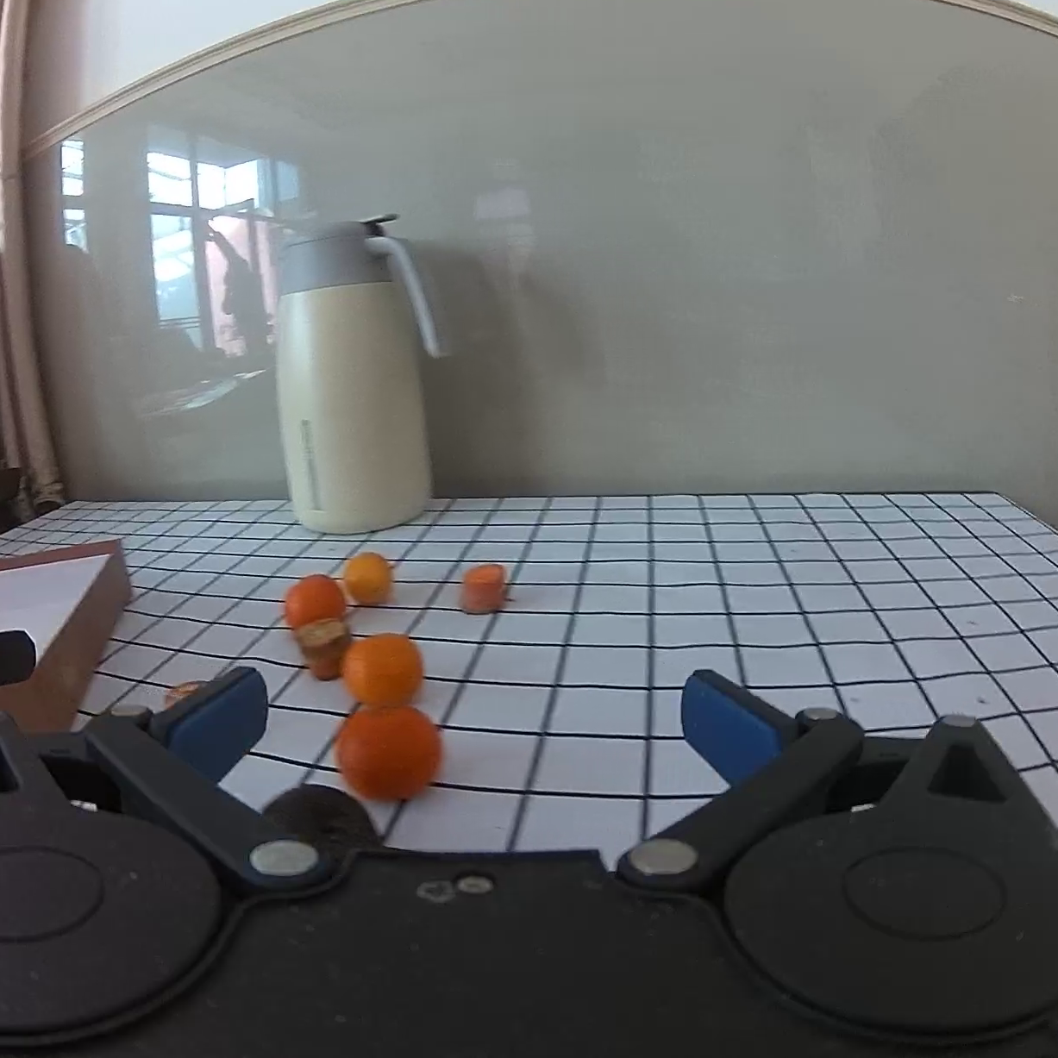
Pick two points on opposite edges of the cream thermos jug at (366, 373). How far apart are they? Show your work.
Real size ≈ 12.6 cm
Edges: (277, 375), (418, 372)
Size in pixels = √((418 − 277)² + (375 − 372)²) = 141 px
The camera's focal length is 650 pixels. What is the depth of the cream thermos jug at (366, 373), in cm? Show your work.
Distance from the camera = focal length × real size / size in pixels = 650 × 12.6 / 141 = 58.1 cm
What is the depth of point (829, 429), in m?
0.561
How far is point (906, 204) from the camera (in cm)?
47.0
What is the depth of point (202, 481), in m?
0.757
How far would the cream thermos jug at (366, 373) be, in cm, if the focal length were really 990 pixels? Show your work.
Distance from the camera = focal length × real size / size in pixels = 990 × 12.6 / 141 = 88.5 cm
